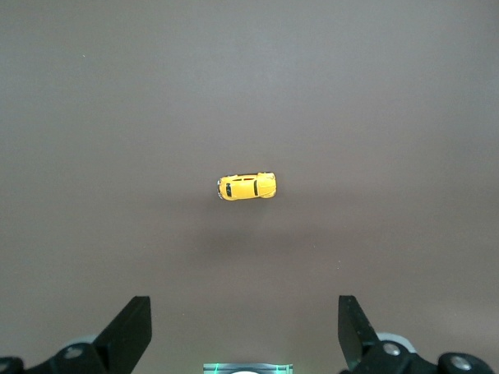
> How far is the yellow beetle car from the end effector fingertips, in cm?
42.2 cm
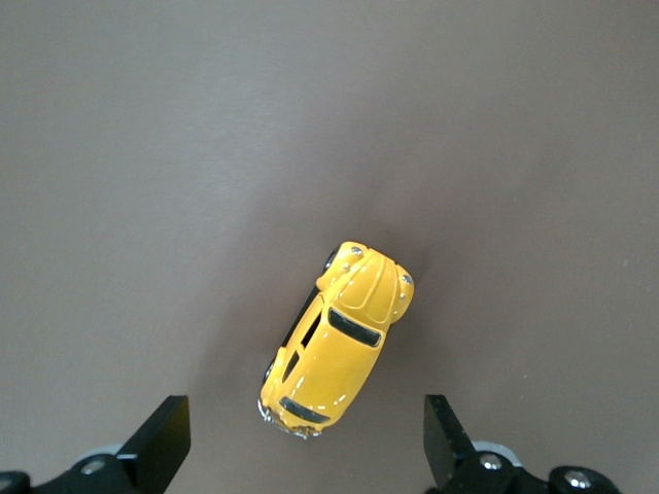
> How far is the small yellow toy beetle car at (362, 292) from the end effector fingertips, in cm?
5.9 cm
